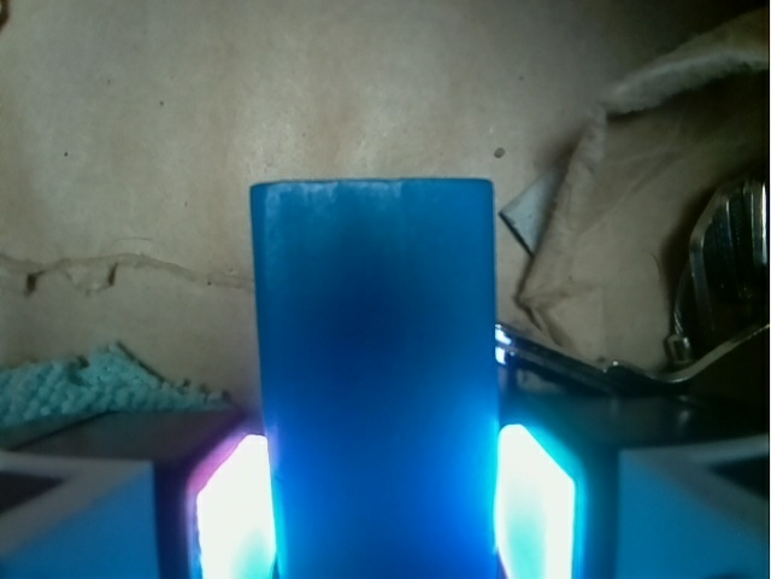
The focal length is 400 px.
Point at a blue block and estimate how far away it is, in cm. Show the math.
Pixel: (375, 386)
Endpoints: (262, 383), (496, 377)
Span in pixels = sqrt((496 - 262)^2 + (383 - 377)^2) = 234 px
True span ≈ 2.9 cm
Distance from the camera = focal length * true span / span in pixels = 400 * 2.9 / 234 = 5.0 cm
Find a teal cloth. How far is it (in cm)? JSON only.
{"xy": [84, 384], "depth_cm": 6.0}
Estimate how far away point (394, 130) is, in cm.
6.0
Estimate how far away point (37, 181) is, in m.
0.059
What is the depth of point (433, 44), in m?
0.059
